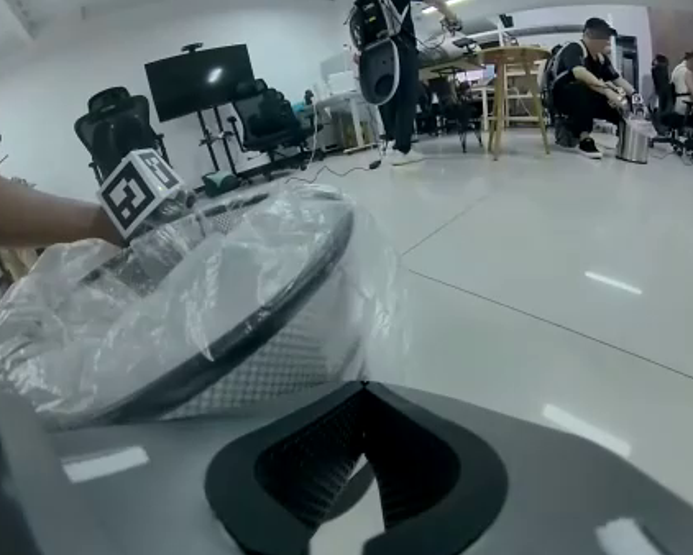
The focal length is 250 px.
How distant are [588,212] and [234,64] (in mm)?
3564

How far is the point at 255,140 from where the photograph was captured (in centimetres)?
226.0

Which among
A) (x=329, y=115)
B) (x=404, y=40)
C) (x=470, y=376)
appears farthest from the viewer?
(x=329, y=115)

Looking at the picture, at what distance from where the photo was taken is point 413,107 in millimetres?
1447

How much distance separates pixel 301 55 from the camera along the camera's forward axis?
296.6 cm

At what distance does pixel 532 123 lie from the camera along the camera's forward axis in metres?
3.111

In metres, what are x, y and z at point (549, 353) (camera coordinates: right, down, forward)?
(0.287, 0.113, 0.281)

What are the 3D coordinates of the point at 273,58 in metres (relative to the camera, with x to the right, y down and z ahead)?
(-1.117, -3.125, 2.783)

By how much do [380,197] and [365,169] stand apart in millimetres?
839

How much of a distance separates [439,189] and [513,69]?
4.391 m

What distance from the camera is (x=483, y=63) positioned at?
1.230 metres

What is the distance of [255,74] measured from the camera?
275.3 cm

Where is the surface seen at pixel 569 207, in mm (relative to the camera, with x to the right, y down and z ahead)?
(736, -229, 619)

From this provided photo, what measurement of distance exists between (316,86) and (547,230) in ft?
10.730

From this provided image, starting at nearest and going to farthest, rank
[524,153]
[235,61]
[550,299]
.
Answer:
1. [550,299]
2. [524,153]
3. [235,61]

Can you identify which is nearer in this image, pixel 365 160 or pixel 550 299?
pixel 550 299

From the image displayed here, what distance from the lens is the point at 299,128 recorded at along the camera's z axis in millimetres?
2594

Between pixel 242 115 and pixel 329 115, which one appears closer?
pixel 242 115

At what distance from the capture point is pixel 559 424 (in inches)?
8.05

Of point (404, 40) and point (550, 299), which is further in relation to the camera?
point (404, 40)

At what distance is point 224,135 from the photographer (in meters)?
2.548

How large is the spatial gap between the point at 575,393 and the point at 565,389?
0.046 feet

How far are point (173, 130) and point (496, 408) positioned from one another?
365.4 cm
